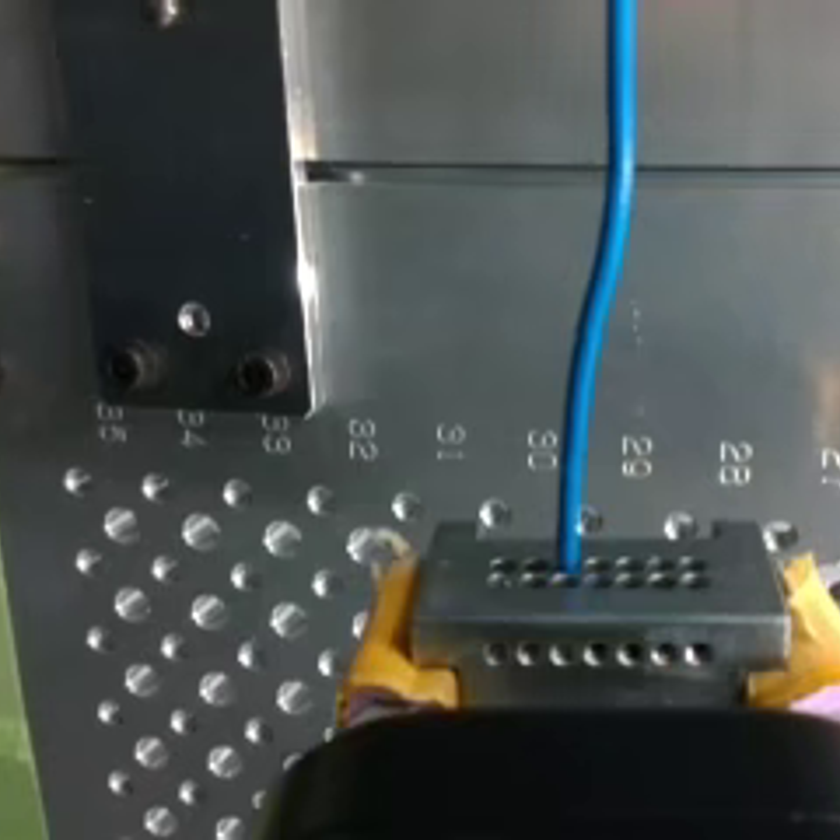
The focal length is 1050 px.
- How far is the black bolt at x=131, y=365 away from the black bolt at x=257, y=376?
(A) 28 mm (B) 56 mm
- A
